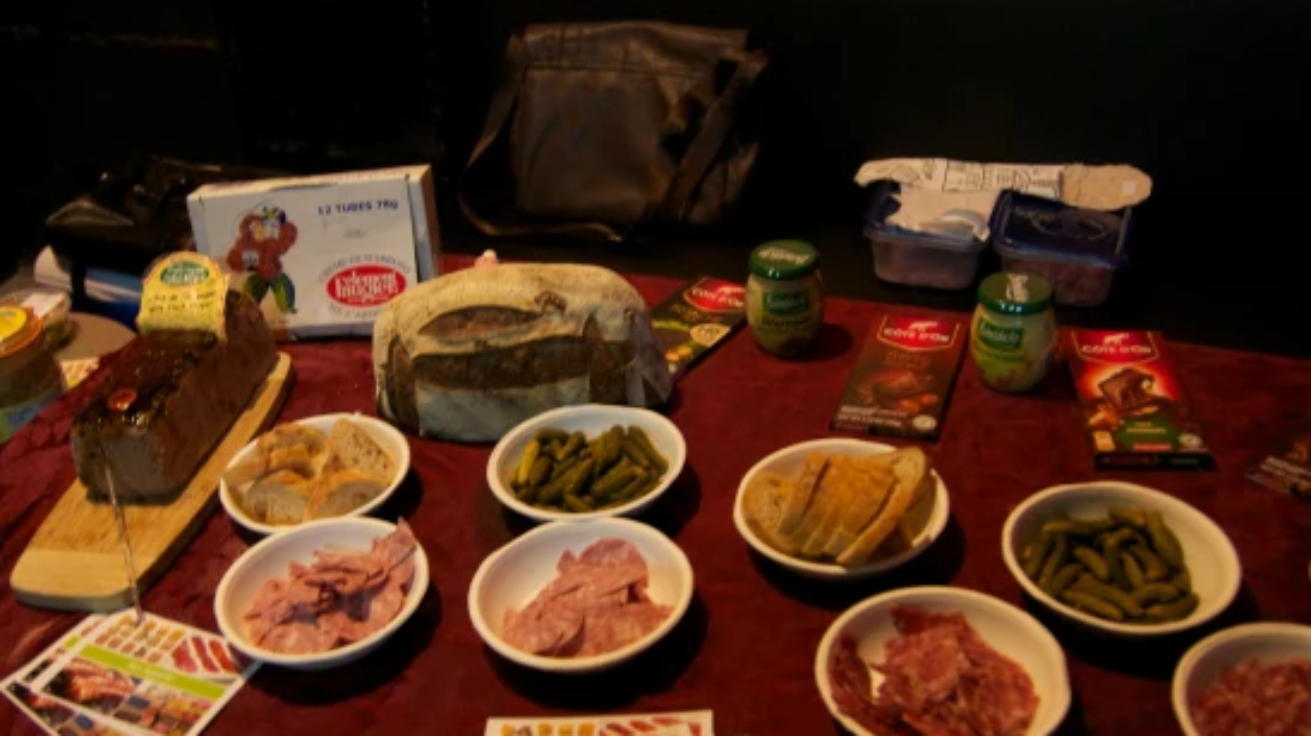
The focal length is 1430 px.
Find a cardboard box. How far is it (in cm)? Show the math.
Location: (322, 243)
Endpoints: (195, 245), (439, 243)
Span in the image = sqrt((439 - 195)**2 + (245 - 243)**2) = 244 px
True span ~ 21.9 cm
Distance from the camera = focal length * true span / span in the image = 1430 * 21.9 / 244 = 128.3 cm
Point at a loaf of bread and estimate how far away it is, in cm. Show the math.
Location: (514, 348)
Endpoints: (375, 365), (653, 334)
Span in the image = sqrt((653 - 375)**2 + (365 - 334)**2) = 280 px
True span ~ 21.9 cm
Distance from the camera = focal length * true span / span in the image = 1430 * 21.9 / 280 = 111.8 cm
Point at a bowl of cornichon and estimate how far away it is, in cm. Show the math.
Location: (1120, 557)
Endpoints: (1003, 533), (1237, 581)
Span in the image = sqrt((1237 - 1003)**2 + (581 - 533)**2) = 239 px
True span ~ 15.6 cm
Distance from the camera = focal length * true span / span in the image = 1430 * 15.6 / 239 = 93.3 cm
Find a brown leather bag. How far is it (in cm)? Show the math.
Location: (614, 130)
Endpoints: (468, 171), (753, 92)
Span in the image = sqrt((753 - 468)**2 + (171 - 92)**2) = 296 px
True span ~ 35.8 cm
Distance from the camera = focal length * true span / span in the image = 1430 * 35.8 / 296 = 173.0 cm
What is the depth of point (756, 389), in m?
1.187
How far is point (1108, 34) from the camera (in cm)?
156.6
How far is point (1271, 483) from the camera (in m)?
1.019
